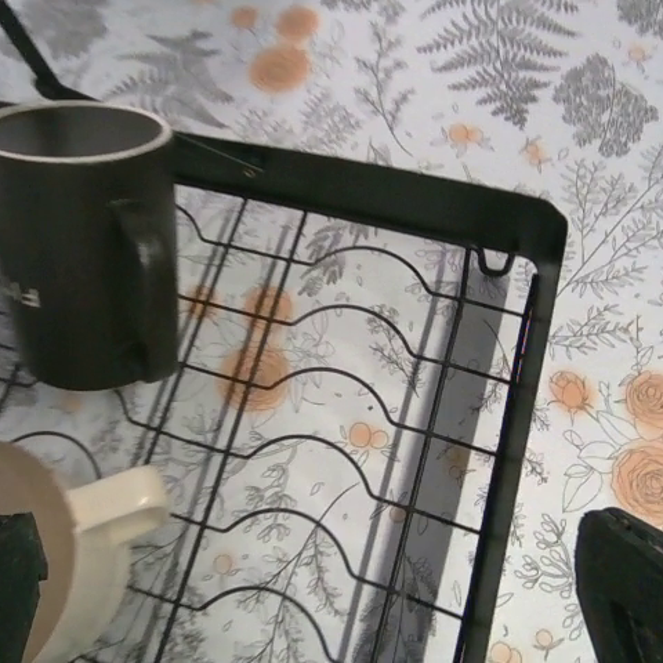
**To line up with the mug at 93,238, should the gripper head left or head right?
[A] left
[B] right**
A

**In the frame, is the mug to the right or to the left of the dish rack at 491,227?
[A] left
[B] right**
A

